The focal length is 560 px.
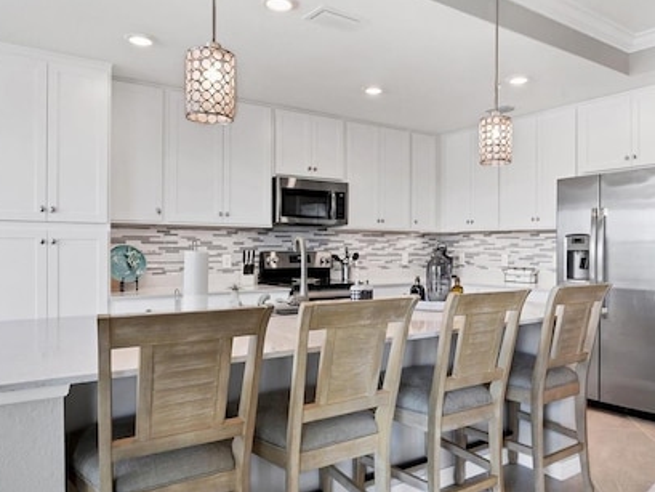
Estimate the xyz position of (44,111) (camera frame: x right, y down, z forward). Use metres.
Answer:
(-1.64, -0.78, 3.35)

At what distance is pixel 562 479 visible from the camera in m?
2.77

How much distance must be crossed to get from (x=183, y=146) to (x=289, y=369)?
242 centimetres

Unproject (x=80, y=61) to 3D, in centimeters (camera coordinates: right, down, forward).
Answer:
(-147, -110, 344)

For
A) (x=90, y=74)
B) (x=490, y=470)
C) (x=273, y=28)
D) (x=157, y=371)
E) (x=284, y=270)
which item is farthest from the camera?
(x=284, y=270)

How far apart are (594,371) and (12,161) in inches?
158

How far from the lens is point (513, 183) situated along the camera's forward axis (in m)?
4.77

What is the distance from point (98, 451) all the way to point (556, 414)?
2.23 metres

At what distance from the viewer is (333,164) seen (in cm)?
479

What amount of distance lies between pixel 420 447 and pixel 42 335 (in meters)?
1.64

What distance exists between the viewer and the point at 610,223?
12.5 ft

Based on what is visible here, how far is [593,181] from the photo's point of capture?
394cm

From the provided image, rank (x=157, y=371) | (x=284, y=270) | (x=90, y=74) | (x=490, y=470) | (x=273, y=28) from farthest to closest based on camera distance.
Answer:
(x=284, y=270)
(x=90, y=74)
(x=273, y=28)
(x=490, y=470)
(x=157, y=371)

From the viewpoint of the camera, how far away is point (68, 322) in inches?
91.3

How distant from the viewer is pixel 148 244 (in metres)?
4.20

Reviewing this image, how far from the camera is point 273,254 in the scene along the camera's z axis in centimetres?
468

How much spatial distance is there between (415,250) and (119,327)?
4.58 m

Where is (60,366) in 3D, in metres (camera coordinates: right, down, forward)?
(-0.68, 0.31, 1.48)

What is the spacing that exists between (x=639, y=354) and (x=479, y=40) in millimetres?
2346

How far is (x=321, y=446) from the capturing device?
1.72 metres

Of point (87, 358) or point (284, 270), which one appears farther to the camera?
point (284, 270)

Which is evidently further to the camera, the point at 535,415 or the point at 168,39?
the point at 168,39

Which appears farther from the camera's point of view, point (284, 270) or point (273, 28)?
point (284, 270)
